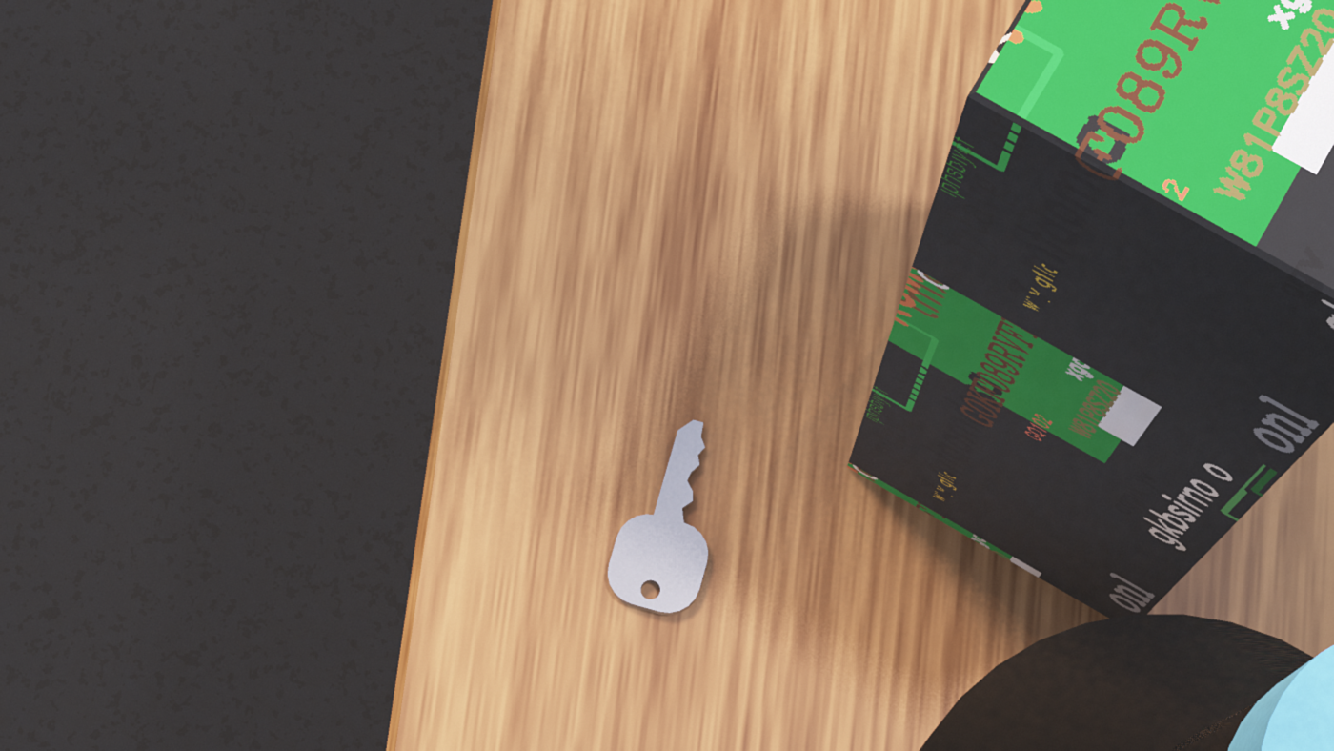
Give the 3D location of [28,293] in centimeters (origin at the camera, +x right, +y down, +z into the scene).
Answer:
(-29.1, -3.7, 123.3)

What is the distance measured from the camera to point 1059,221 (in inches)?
15.03

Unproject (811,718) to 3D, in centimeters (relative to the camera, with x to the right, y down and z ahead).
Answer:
(2.9, 6.9, 54.4)

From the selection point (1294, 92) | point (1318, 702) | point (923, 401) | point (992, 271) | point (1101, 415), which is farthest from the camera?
point (923, 401)

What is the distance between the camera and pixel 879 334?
567 mm

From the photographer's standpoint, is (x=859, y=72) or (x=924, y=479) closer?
(x=924, y=479)

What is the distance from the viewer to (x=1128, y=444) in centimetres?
44.9

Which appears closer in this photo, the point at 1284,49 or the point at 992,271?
the point at 1284,49

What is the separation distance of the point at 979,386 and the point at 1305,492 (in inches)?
4.87

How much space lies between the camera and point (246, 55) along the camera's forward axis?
4.156 ft

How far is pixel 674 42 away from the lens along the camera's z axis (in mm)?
584

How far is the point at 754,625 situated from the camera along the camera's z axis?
1.802 ft

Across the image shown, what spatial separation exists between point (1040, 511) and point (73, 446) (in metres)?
0.780

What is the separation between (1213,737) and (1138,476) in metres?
0.187

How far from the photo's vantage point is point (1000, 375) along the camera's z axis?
1.491 feet

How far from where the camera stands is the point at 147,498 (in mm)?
1208
